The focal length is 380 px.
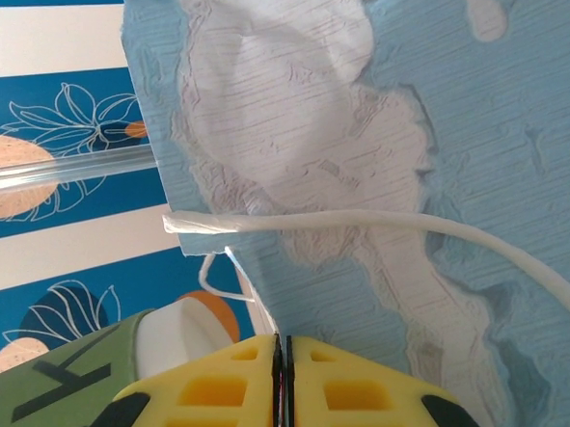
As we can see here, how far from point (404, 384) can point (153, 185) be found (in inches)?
34.61

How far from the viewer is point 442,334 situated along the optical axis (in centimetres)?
9.5

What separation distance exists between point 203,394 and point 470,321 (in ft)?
0.221

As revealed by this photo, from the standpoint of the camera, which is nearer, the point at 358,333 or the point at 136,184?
the point at 358,333

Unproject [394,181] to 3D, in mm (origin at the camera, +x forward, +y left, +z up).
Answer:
(104, -30, 9)

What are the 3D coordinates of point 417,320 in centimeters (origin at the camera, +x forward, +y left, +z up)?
(9.6, -3.3, -2.7)

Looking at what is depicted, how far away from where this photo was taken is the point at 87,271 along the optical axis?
76.5 centimetres

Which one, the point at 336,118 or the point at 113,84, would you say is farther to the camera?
the point at 113,84

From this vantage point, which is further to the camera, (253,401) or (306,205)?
(306,205)

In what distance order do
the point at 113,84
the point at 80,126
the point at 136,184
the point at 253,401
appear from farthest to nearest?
the point at 136,184 > the point at 80,126 > the point at 113,84 > the point at 253,401

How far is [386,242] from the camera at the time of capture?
10.1 centimetres

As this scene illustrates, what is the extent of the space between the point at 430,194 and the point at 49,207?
0.876 metres

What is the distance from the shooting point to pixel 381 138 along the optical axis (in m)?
0.106

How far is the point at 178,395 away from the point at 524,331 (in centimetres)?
8.4

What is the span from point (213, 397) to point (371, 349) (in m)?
0.042

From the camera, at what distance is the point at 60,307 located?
2.381 ft

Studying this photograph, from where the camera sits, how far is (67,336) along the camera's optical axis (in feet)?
2.332

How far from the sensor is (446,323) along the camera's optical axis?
0.313 feet

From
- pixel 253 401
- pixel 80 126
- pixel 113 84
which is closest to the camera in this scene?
pixel 253 401

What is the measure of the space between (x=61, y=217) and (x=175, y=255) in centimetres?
25.1

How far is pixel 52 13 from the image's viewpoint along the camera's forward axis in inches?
20.52

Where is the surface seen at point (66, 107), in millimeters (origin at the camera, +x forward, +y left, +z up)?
(689, 403, 195)

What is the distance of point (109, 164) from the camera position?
0.850 metres
